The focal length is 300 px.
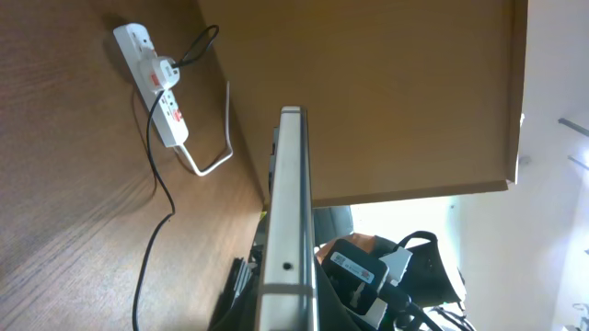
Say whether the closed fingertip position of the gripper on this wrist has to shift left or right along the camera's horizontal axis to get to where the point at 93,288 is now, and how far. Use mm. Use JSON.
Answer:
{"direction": "left", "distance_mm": 236}

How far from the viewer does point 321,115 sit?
34.68 inches

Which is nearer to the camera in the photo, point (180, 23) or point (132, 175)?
point (132, 175)

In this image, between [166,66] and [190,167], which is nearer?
[166,66]

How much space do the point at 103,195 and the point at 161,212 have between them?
11.9 centimetres

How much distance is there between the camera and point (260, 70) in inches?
33.55

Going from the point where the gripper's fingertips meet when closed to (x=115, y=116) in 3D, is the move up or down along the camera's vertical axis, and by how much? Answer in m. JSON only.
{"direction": "up", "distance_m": 0.106}

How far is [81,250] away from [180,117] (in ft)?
0.947

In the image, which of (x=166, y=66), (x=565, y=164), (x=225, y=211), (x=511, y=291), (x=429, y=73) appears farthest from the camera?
(x=511, y=291)

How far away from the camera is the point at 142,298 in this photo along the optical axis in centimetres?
41.9

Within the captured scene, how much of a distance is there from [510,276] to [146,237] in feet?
10.381

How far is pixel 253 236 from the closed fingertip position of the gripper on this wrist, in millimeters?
830

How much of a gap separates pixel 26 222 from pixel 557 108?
9.221 ft

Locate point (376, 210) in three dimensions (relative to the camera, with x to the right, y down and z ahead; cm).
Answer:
(69.9, 37.7, 255.3)

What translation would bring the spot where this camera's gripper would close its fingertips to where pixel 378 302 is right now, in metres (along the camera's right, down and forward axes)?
(0.061, 0.065, 0.119)

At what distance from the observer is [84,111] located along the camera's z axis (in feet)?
1.242

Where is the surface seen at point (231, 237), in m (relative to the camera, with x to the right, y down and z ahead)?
(-0.158, 0.178, 0.742)

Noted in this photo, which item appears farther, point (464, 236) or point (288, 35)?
point (464, 236)

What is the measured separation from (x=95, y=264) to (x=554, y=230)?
315.2cm

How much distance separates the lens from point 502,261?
2.578 metres

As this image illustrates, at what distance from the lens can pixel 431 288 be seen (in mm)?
265

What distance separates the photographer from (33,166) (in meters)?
0.306

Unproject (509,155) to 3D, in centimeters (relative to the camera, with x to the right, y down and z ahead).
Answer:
(61.8, -2.9, 85.3)

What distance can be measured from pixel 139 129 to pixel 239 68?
17.77 inches

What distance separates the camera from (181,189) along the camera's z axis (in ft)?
1.853

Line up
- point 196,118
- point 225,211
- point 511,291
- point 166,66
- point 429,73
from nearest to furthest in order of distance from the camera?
1. point 166,66
2. point 196,118
3. point 225,211
4. point 429,73
5. point 511,291

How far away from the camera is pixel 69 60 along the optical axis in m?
0.371
